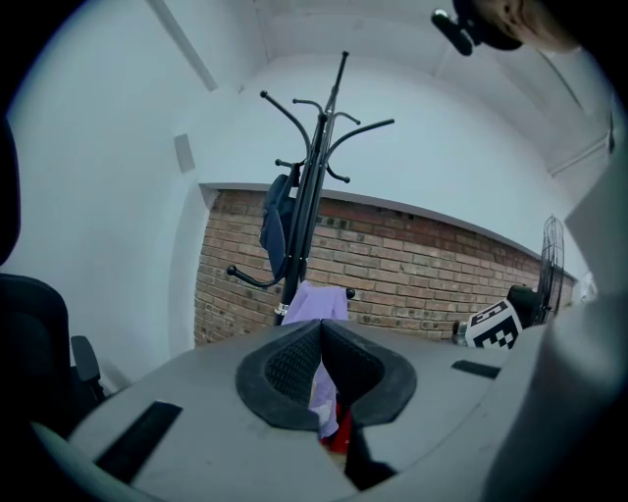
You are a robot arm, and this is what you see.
Please determine whether the rack at x=313, y=176 is closer to the camera than pixel x=297, y=315. Answer yes or no.

No.

Which object lies further away from the lens, the purple cloth at x=314, y=302 or pixel x=447, y=196?

Pixel x=447, y=196.

I'm trying to figure out if pixel x=320, y=124 or pixel x=196, y=153 is closer to the camera. Which?

Pixel x=320, y=124.

Can you tell how far pixel x=377, y=228 is from the camera? In mm, please.

731 mm.

Estimate how far from the lens pixel x=426, y=218 is. In mm, please.

708 mm.

Pixel x=266, y=125 is how far from the camera? In mm, please.

690 mm.

